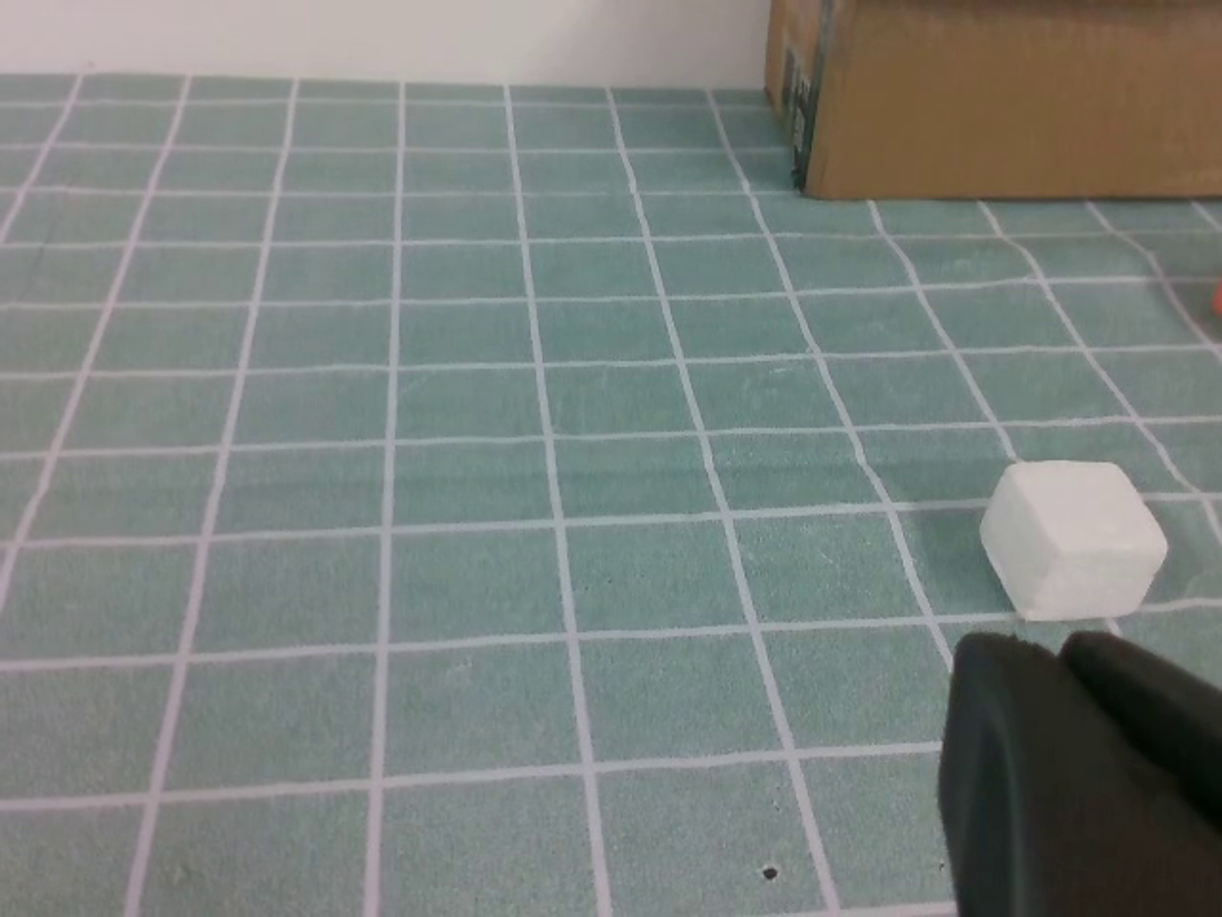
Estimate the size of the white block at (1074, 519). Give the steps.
True size ~ 4.3 cm
Edge pixels: (1074, 461), (1074, 619)
Size in the image = 619 - 461 = 158 px
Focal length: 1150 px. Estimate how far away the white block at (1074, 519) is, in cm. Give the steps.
Distance = focal length * true size / size in the image = 1150 * 4.3 / 158 = 31.3 cm
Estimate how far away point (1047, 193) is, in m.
0.466
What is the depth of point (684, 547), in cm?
32.1
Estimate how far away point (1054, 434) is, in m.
0.363
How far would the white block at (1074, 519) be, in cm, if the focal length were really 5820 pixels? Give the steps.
Distance = focal length * true size / size in the image = 5820 * 4.3 / 158 = 158.4 cm
